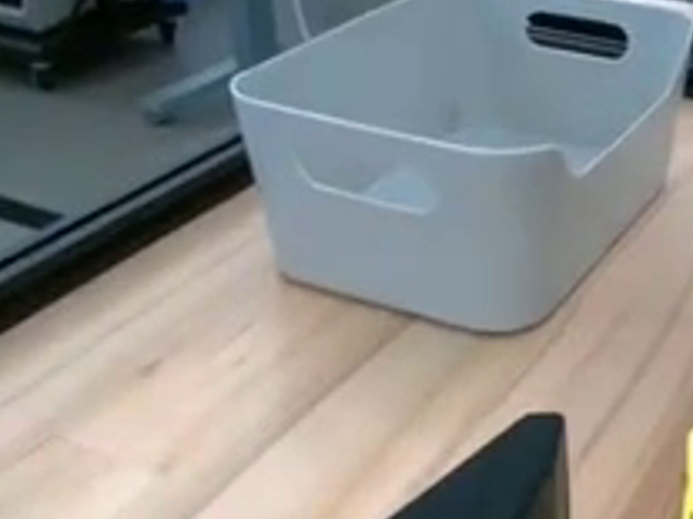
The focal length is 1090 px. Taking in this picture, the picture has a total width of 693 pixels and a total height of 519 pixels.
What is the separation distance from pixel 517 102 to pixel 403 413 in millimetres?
242

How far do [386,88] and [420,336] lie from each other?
0.156 m

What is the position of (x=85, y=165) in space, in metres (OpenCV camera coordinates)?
(-0.557, -0.210, 2.683)

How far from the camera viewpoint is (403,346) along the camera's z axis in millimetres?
425

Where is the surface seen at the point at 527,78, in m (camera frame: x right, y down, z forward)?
(0.095, -0.095, 0.568)

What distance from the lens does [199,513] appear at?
0.354 metres

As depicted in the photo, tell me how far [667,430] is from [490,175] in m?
0.109

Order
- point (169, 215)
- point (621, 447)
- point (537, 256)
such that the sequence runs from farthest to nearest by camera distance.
1. point (169, 215)
2. point (537, 256)
3. point (621, 447)

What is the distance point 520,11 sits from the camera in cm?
56.3

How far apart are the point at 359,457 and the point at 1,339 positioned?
0.157m

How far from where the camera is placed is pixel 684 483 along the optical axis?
33.9 centimetres

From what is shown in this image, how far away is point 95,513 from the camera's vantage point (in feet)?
1.180

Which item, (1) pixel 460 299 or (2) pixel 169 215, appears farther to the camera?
(2) pixel 169 215

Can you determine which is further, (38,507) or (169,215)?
(169,215)

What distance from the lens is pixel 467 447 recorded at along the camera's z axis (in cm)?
36.9

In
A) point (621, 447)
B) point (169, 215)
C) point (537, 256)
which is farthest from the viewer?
point (169, 215)

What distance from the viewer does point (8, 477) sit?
381 mm

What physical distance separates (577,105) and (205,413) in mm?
261

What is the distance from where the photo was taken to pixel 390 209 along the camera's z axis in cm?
41.4

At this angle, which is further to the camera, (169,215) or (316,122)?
(169,215)

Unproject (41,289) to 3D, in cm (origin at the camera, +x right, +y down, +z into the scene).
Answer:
(-11.4, 1.2, 47.0)

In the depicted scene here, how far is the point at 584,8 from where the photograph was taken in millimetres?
545

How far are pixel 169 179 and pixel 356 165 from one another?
5.29 inches
